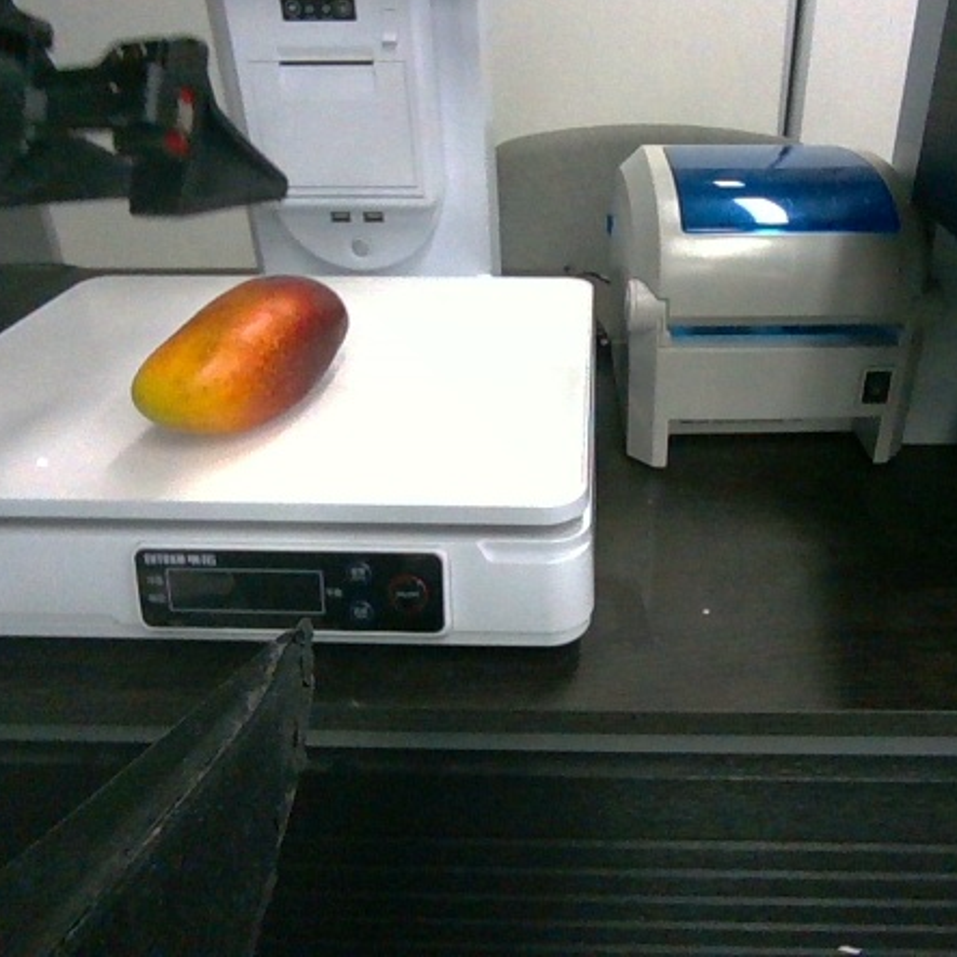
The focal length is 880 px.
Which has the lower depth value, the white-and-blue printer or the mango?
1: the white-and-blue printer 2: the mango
2
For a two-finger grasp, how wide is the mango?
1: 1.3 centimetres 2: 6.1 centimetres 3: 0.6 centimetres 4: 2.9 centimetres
2
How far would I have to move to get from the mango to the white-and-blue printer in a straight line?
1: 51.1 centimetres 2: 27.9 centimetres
2
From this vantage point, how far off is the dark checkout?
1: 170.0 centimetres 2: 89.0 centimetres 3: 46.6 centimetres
3
